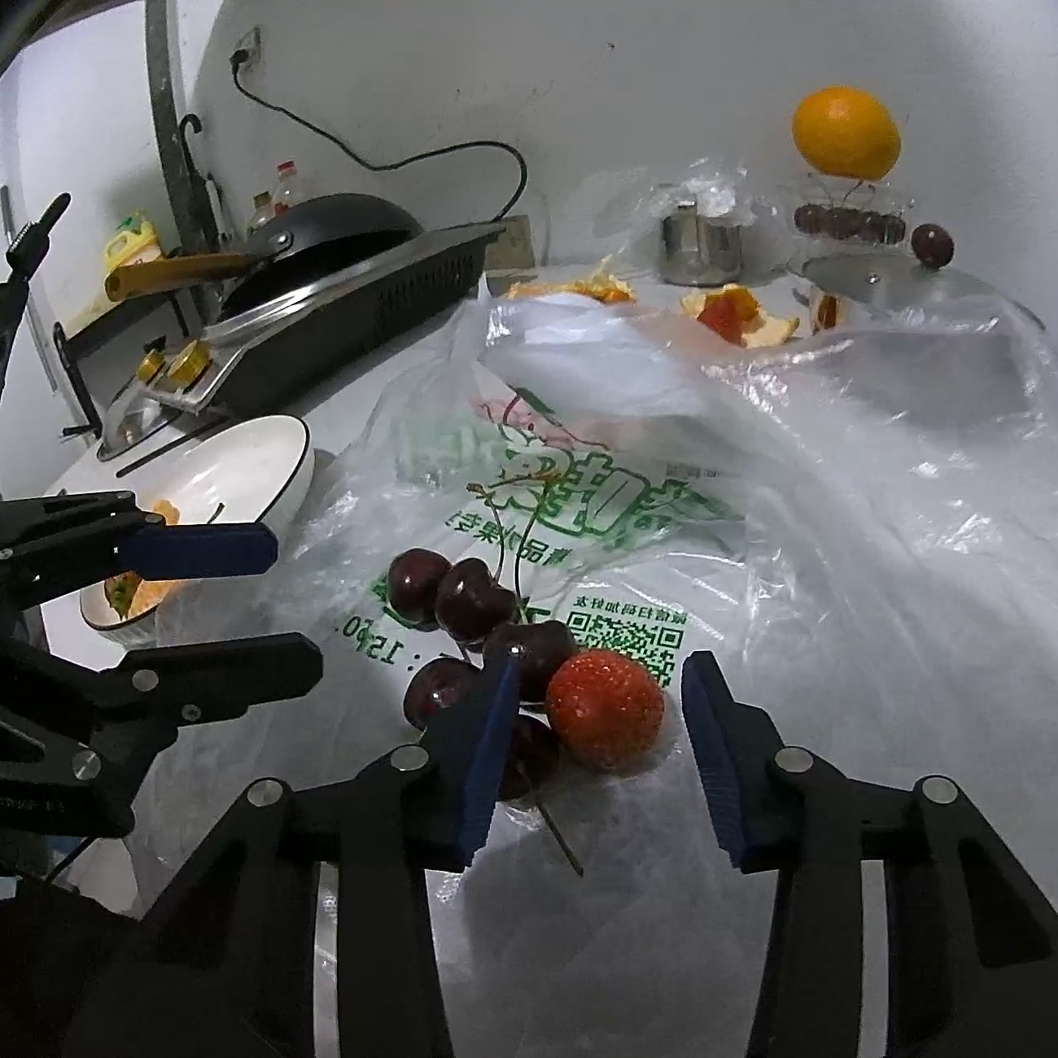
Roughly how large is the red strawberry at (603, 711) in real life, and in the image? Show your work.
True size ≈ 3.0 cm
Opposite edges: (568, 753), (642, 665)
Apparent size = √((642 - 568)² + (753 - 665)²) = 115 px
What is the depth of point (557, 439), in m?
0.210
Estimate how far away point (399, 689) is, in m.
0.161
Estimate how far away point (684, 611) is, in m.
0.174
